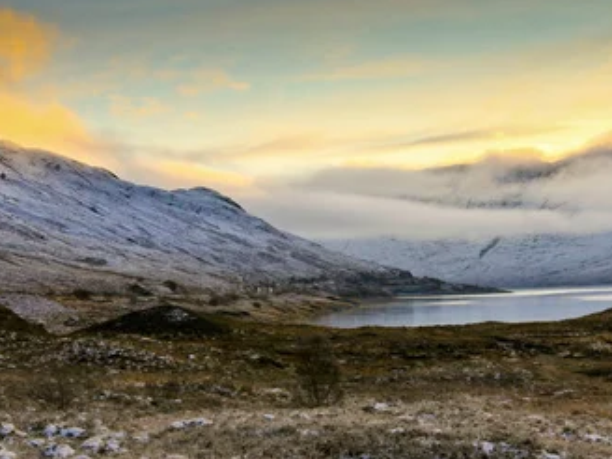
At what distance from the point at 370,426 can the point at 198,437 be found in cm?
588

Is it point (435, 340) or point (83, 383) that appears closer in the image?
point (83, 383)

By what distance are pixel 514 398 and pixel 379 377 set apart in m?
10.0

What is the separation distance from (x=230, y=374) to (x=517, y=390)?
1617 centimetres

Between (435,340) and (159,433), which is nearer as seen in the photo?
(159,433)

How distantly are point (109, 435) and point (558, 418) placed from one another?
17.3 meters

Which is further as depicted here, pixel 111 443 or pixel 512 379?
pixel 512 379

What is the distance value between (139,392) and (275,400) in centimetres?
657

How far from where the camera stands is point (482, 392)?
46006 millimetres

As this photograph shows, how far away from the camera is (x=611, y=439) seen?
2796 cm

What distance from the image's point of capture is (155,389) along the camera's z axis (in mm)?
41239

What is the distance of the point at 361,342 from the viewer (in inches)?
2738

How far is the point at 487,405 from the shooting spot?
128ft

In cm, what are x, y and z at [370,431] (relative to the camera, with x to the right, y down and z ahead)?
(215, 676, 2820)

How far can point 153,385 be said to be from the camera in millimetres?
41905

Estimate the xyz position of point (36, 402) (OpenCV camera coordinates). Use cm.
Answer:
(-1159, 744, 3700)

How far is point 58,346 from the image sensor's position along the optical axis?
49780 mm

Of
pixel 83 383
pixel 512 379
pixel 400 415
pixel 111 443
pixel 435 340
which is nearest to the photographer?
pixel 111 443

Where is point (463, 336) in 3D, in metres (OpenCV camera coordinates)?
(14.28, 9.73, 76.28)

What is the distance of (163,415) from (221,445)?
8.49 metres

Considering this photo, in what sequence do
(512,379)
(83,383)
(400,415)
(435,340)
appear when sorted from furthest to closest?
(435,340), (512,379), (83,383), (400,415)

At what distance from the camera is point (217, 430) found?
1166 inches

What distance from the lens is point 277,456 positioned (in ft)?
82.8
